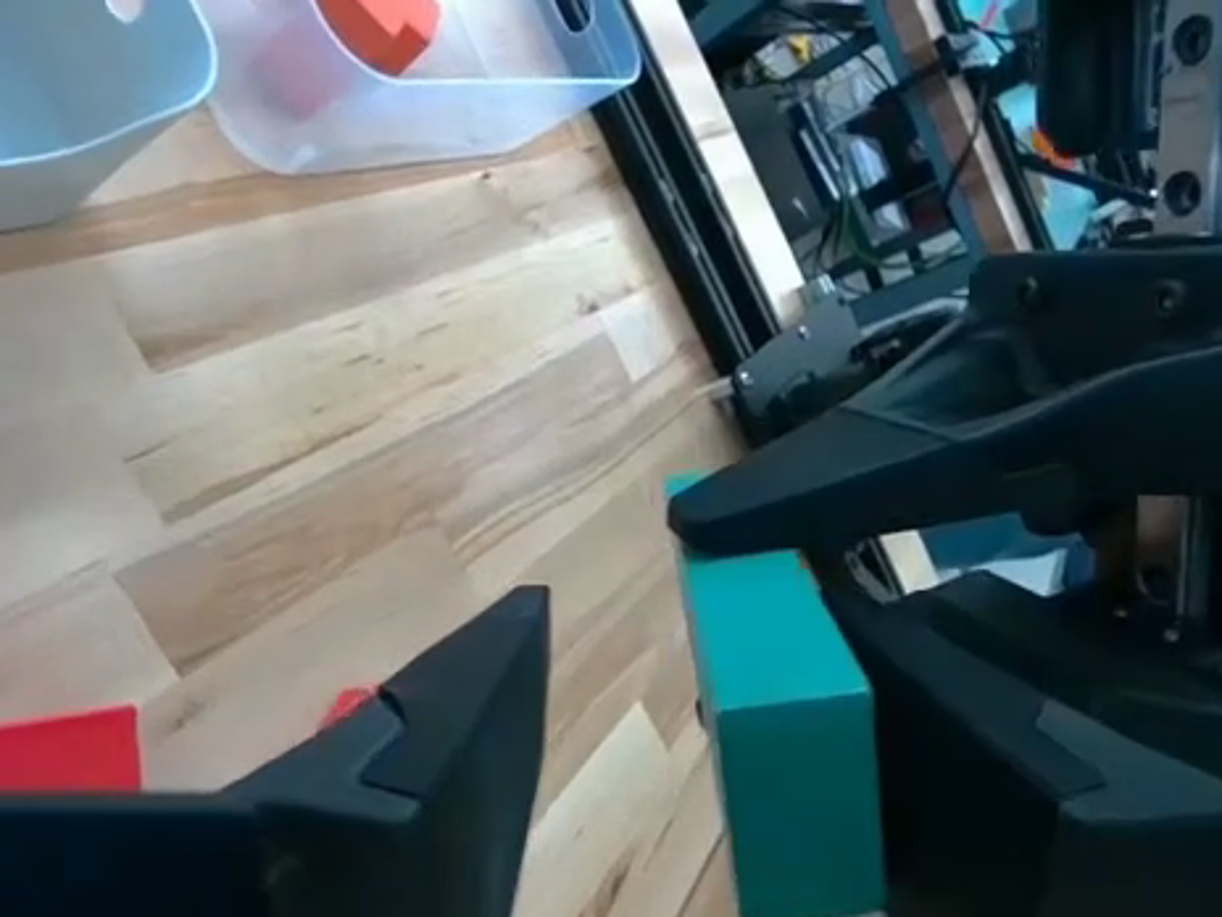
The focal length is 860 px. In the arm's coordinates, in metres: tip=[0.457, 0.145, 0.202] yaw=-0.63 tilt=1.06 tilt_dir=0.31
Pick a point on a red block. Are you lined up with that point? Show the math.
Red block: at (69, 752)
Spot straight below the gripper: (695, 631)
Offset right in the image ≈ -0.019 m
Offset up in the image ≈ -0.001 m
Image right, in the arm's axes = (cos(yaw), sin(yaw)) = (cos(-0.63), sin(-0.63)) = (0.808, -0.589)
Image up, in the arm's axes = (-sin(yaw), cos(yaw)) = (0.589, 0.808)
Move = offset right × image right + offset up × image up = -0.019 × (0.808, -0.589) + (-0.001) × (0.589, 0.808) = (-0.016, 0.010) m
Target = tip + move = (0.457, 0.145) + (-0.016, 0.010) = (0.441, 0.155) m
Distance to move = √((-0.016)² + 0.010²) = 0.019 m
Lined up (within 0.02 m)? 0.019 < 0.02, so yes
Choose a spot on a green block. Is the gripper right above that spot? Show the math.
Green block: at (783, 686)
Spot straight below the gripper: (695, 631)
Offset right in the image ≈ -0.014 m (measured in the arm's xy plane; from this camera angle, the point appears right of the landing spot)
Offset up in the image ≈ -0.013 m
Image right, in the arm's axes = (cos(yaw), sin(yaw)) = (cos(-0.63), sin(-0.63)) = (0.808, -0.589)
Image up, in the arm's axes = (-sin(yaw), cos(yaw)) = (0.589, 0.808)
Move = offset right × image right + offset up × image up = -0.014 × (0.808, -0.589) + (-0.013) × (0.589, 0.808) = (-0.019, -0.002) m
Target = tip + move = (0.457, 0.145) + (-0.019, -0.002) = (0.438, 0.143) m
Distance to move = √((-0.019)² + (-0.002)²) = 0.019 m
Lined up (within 0.02 m)? 0.019 < 0.02, so yes
